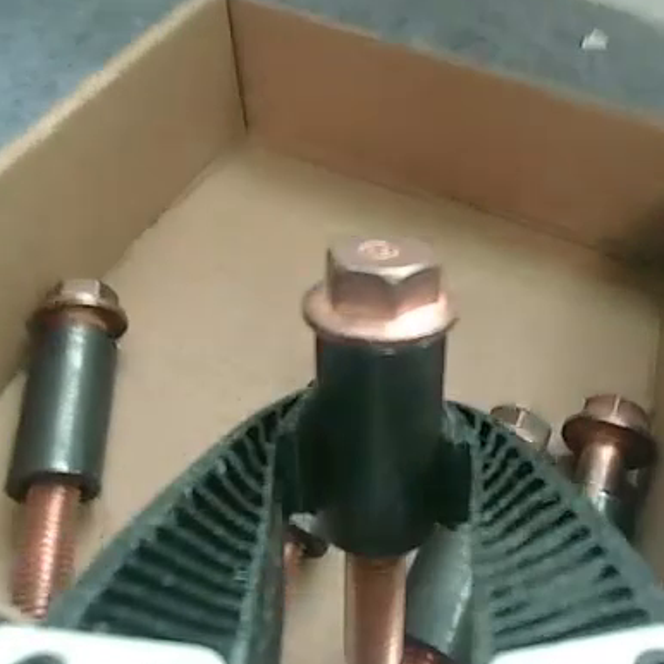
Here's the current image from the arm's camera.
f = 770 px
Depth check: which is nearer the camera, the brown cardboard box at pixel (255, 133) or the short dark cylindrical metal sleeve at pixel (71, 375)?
short dark cylindrical metal sleeve

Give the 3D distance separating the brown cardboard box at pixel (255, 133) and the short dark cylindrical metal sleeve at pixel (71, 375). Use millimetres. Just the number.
99

